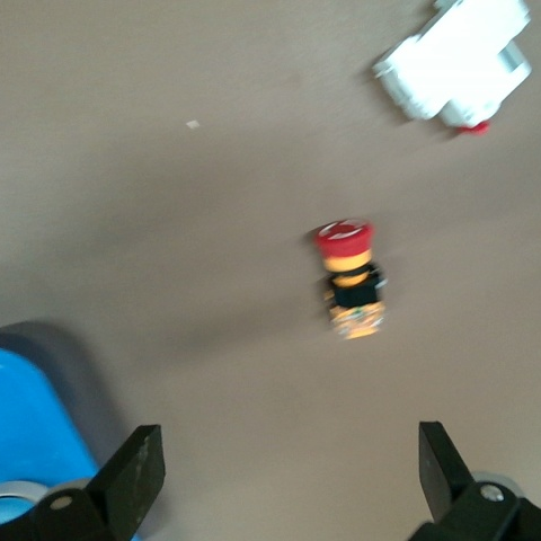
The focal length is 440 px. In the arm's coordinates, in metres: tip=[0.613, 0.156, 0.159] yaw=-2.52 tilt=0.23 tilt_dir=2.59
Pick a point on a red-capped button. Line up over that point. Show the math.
Red-capped button: pixel (349, 278)
Where the gripper would land: (281, 283)
Error right in the picture ≈ 0.045 m
Error up in the picture ≈ 0.011 m
Picture right, in the arm's axes = (cos(yaw), sin(yaw)) = (cos(-2.52), sin(-2.52)) = (-0.813, -0.582)
Picture up, in the arm's axes = (-sin(yaw), cos(yaw)) = (0.582, -0.813)
Move = error right · picture right + error up · picture up = 0.045 · (-0.813, -0.582) + 0.011 · (0.582, -0.813) = (-0.030, -0.035) m
Target = tip + move = (0.613, 0.156) + (-0.030, -0.035) = (0.583, 0.121) m
Length of the move = √((-0.030)² + (-0.035)²) = 0.046 m
Lined up to begin with (within 0.02 m)? 0.046 ≥ 0.02, so no
